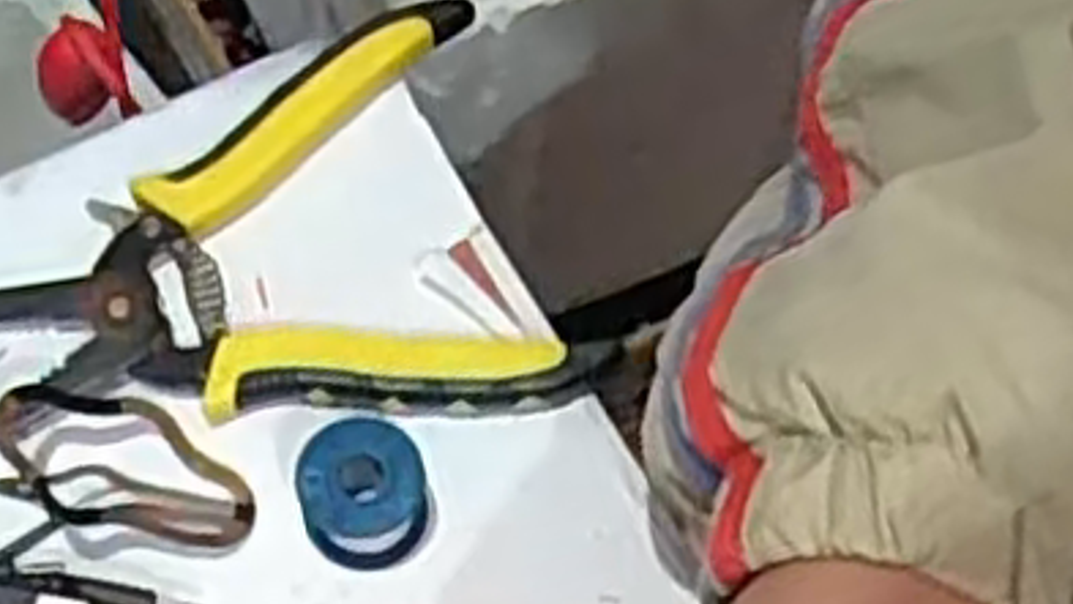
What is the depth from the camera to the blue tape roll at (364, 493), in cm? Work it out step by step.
Edges: (363, 413), (363, 573)
Real size parallel to the image plane ≈ 3.9 cm
Apparent size = 573 − 413 = 160 px
Focal length ≈ 1750 px
Distance from the camera = focal length × real size ÷ apparent size = 1750 × 3.9 ÷ 160 = 42.7 cm
